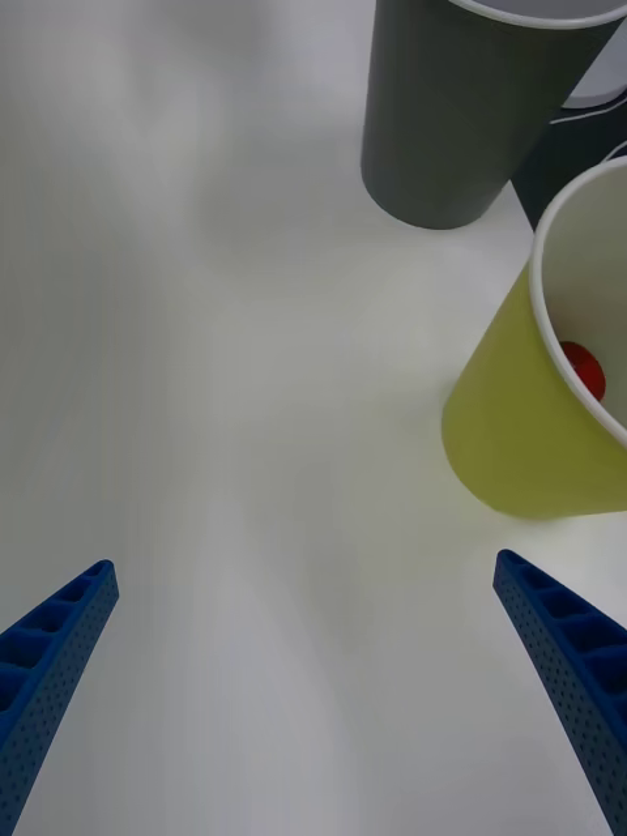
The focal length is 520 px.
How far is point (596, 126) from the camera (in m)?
1.783
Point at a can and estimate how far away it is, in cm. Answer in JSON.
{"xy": [587, 367], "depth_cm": 43.6}
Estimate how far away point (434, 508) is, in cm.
45.8
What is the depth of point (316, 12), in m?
0.678
